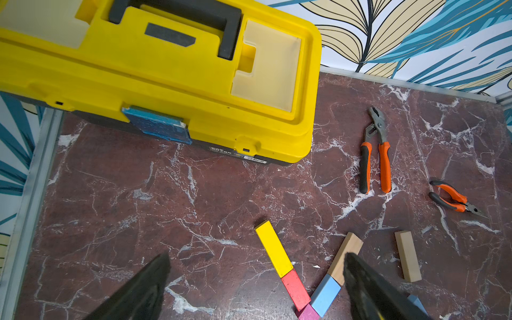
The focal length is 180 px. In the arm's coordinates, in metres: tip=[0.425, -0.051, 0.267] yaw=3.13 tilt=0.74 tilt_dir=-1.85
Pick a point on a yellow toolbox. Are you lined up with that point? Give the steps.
Yellow toolbox: at (166, 69)
Spot straight below the gripper: (223, 222)
Error right in the image ≈ -0.075 m
Error up in the image ≈ 0.151 m
Image right, in the arm's axes = (cos(yaw), sin(yaw)) = (cos(3.13), sin(3.13)) = (-1.000, 0.012)
Image up, in the arm's axes = (-sin(yaw), cos(yaw)) = (-0.012, -1.000)
Move = error right × image right + error up × image up = -0.075 × (-1.000, 0.012) + 0.151 × (-0.012, -1.000) = (0.073, -0.152) m
Target = tip + move = (0.425, -0.051) + (0.073, -0.152) = (0.498, -0.203) m
Length of the move = √(0.073² + (-0.152)²) = 0.169 m
Lined up (within 0.02 m)? 0.169 ≥ 0.02, so no
